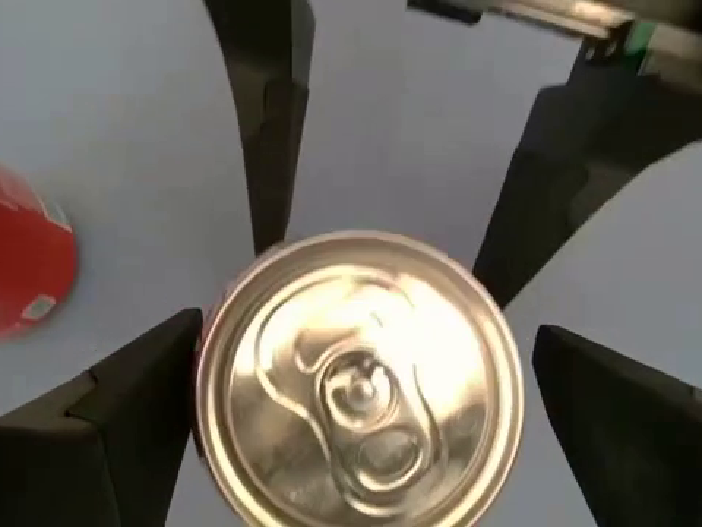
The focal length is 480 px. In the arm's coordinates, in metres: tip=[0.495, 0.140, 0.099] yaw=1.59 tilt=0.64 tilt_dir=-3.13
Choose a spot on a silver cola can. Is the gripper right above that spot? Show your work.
Silver cola can: pixel (357, 388)
Spot straight below the gripper: (383, 348)
Offset right in the image ≈ -0.007 m
Offset up in the image ≈ -0.010 m
Image right, in the arm's axes = (cos(yaw), sin(yaw)) = (cos(1.59), sin(1.59)) = (-0.019, 1.000)
Image up, in the arm's axes = (-sin(yaw), cos(yaw)) = (-1.000, -0.019)
Move = offset right × image right + offset up × image up = -0.007 × (-0.019, 1.000) + (-0.010) × (-1.000, -0.019) = (0.010, -0.007) m
Goal = tip + move = (0.495, 0.140) + (0.010, -0.007) = (0.505, 0.133) m
Length of the move = √(0.010² + (-0.007)²) = 0.012 m
Lined up (within 0.02 m)? 0.012 < 0.02, so yes
